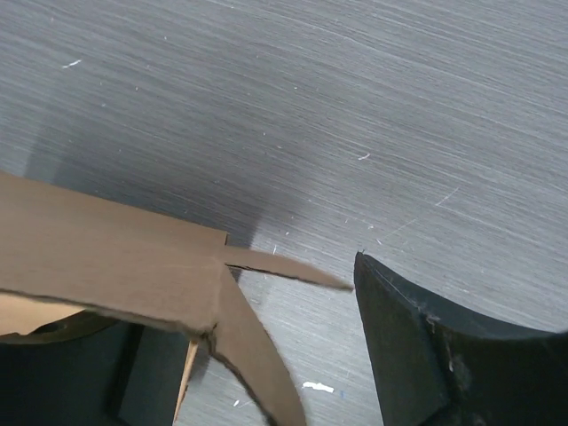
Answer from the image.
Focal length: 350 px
From this vantage point, how far off is pixel (283, 139)? [millimetres] Leave out the unit.
Answer: 368
What's the z-distance of pixel (443, 90) from the camera? [millimetres] Leave out the unit.
Answer: 350
Of pixel (318, 151) and pixel (398, 387), is the latter farther from the camera? (Y/N)
Answer: N
Q: distance between pixel (398, 387) and pixel (506, 63)? [millimetres] Leave out the unit.
Answer: 373
i need the depth for pixel (99, 109)
[millimetres] Leave out the unit.
Answer: 388
